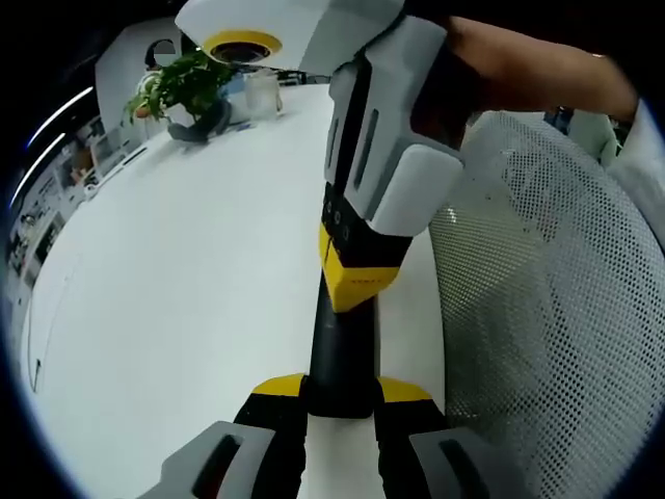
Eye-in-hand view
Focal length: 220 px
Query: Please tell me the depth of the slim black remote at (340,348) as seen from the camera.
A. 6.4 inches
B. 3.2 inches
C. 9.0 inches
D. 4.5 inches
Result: D
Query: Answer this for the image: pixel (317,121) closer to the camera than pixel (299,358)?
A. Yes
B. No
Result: B
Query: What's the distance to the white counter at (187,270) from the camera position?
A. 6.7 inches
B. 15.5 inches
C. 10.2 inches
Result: A
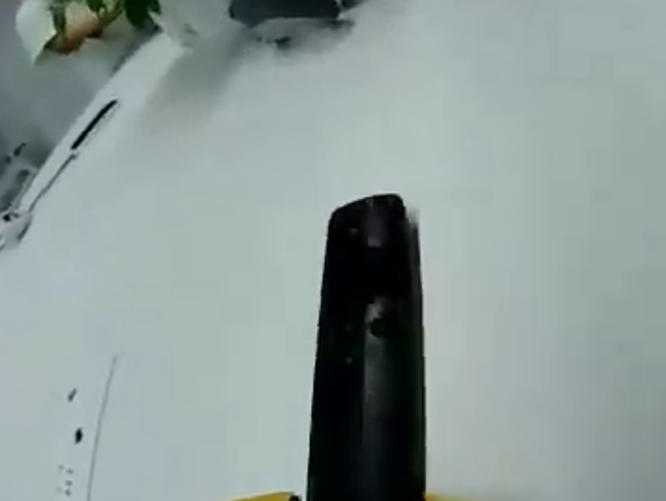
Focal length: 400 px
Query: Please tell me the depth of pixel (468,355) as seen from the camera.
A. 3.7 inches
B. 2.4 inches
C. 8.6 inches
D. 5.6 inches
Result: D
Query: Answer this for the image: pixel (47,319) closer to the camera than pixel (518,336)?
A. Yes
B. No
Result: B
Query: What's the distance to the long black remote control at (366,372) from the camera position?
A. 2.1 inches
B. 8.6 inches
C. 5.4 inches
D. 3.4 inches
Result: C
